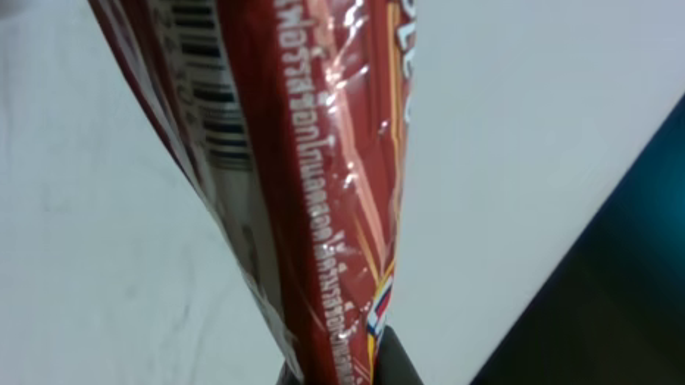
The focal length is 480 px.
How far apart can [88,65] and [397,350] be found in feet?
0.57

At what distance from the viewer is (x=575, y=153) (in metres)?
0.25

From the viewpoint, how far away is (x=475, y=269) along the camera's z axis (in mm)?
286

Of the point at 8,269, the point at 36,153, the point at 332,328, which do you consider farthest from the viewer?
the point at 8,269

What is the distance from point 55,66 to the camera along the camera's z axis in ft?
0.62

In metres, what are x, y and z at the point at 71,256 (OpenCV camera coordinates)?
(-0.139, 0.033, 0.243)

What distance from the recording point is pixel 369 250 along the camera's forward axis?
2.50 inches

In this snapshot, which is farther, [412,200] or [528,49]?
[412,200]

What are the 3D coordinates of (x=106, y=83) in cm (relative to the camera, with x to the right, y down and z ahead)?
(-9.7, -4.5, 19.6)

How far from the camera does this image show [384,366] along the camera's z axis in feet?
0.25

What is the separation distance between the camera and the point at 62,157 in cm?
21.2

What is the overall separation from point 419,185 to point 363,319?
185mm

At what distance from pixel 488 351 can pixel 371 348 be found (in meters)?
0.30

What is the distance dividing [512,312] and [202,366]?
0.20 meters

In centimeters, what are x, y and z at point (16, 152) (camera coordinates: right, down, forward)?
(-14.3, -1.8, 20.8)

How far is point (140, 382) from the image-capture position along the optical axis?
306 millimetres

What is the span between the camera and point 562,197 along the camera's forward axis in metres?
0.27

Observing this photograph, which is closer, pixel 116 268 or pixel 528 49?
pixel 528 49

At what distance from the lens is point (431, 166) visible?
241 millimetres

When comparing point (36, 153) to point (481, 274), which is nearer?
point (36, 153)

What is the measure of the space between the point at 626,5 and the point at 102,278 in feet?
0.94

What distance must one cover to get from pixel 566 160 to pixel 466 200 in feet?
0.18

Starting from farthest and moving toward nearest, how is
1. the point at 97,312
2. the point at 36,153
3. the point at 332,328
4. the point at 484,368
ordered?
the point at 484,368 > the point at 97,312 > the point at 36,153 > the point at 332,328
